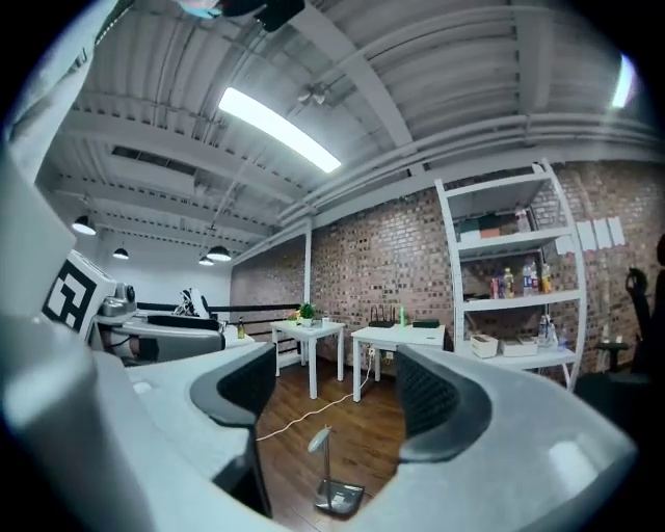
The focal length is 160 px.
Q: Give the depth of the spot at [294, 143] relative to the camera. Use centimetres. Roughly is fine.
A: 116cm
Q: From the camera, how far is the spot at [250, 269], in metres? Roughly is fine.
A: 4.63m
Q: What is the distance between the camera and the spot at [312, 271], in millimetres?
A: 2804mm
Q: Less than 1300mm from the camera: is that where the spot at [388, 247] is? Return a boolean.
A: false
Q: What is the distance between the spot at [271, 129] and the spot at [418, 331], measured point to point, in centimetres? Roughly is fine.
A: 221cm
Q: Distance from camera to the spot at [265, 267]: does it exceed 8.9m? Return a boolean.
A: false
